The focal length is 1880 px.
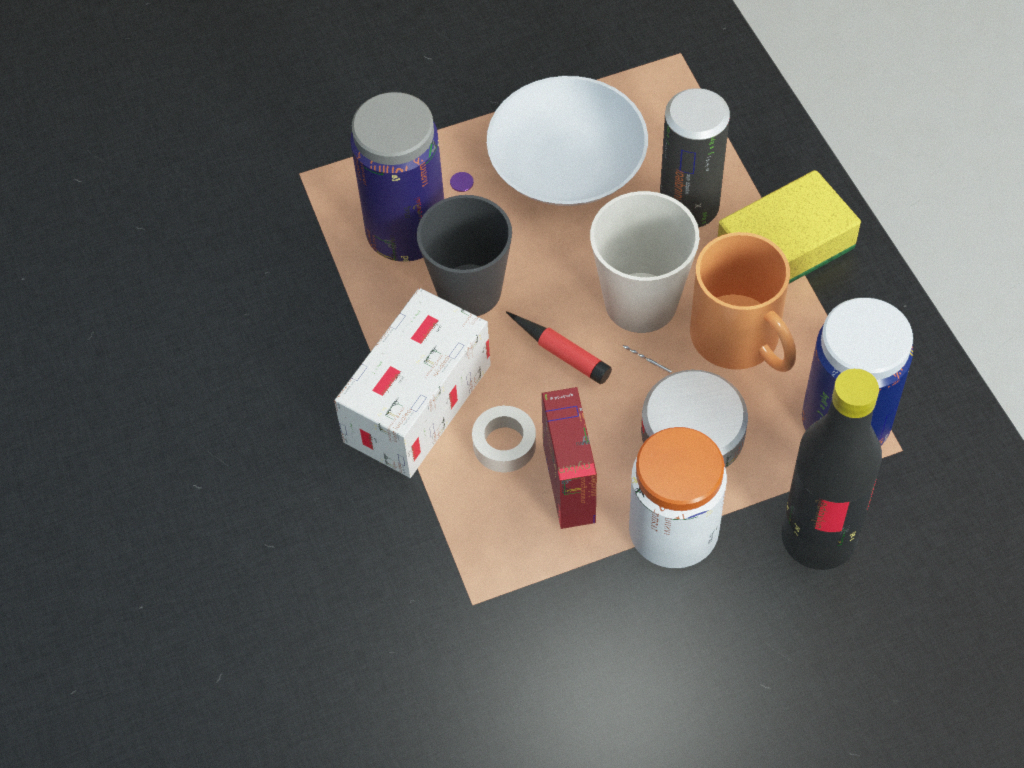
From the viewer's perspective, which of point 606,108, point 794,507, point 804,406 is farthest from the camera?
point 606,108

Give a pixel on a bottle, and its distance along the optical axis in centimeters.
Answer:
(834, 476), 134.7 centimeters

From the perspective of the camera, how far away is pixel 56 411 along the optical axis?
156.6 cm

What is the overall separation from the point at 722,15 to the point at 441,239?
0.386 metres

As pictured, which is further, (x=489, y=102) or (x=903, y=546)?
(x=489, y=102)

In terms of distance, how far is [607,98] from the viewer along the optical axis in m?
1.682

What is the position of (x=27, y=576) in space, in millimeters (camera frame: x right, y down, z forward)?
(-384, 153, 1489)

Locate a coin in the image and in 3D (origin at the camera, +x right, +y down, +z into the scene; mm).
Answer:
[461, 181], at (-45, -180, 1673)

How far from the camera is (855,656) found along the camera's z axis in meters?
1.434

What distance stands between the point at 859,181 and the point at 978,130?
0.186 m

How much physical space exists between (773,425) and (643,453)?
0.592 feet

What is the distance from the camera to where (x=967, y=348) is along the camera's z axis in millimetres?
2352

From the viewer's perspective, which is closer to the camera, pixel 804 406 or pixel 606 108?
pixel 804 406

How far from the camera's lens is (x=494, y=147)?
165.6cm

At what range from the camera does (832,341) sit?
1421 millimetres

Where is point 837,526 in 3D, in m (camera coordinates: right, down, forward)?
(0.244, 0.107, 1.406)

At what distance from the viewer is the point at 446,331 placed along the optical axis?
1512 mm

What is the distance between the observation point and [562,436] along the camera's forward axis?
1.442 m

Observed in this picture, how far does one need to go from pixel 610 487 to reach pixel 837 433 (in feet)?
0.820
